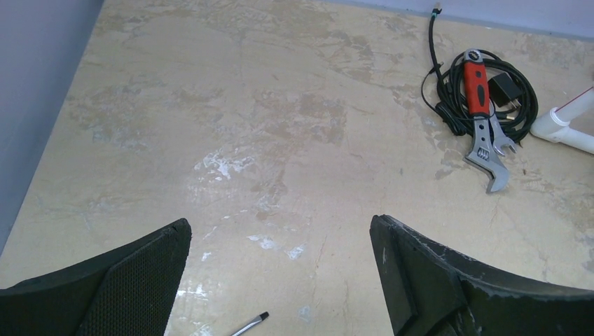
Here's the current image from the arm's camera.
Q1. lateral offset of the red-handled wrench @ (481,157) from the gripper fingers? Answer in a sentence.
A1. The lateral shift required before the jaws line up with the red-handled wrench @ (481,157) is 27.8 cm to the right.

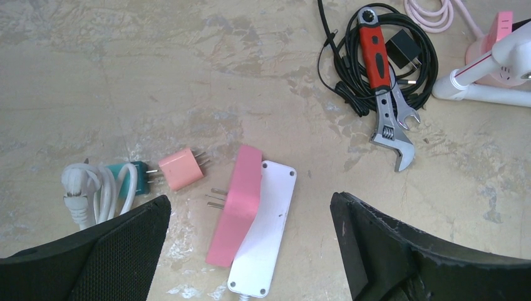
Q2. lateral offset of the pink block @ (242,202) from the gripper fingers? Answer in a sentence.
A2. The lateral shift required before the jaws line up with the pink block @ (242,202) is 1.6 cm to the left.

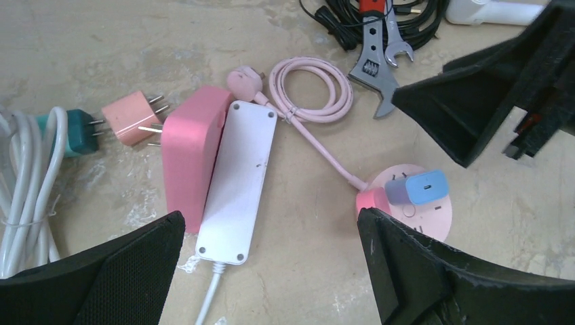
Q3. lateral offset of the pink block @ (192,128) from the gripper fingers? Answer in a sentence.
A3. The lateral shift required before the jaws line up with the pink block @ (192,128) is 6.0 cm to the left.

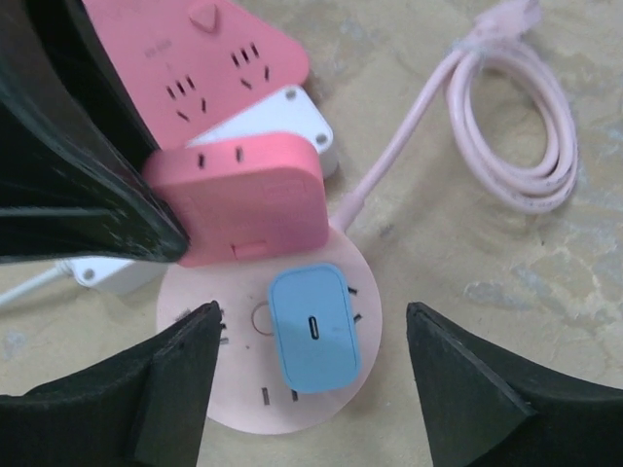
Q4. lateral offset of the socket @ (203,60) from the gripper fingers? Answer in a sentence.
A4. The lateral shift required before the jaws line up with the socket @ (203,60) is 6.4 cm to the left.

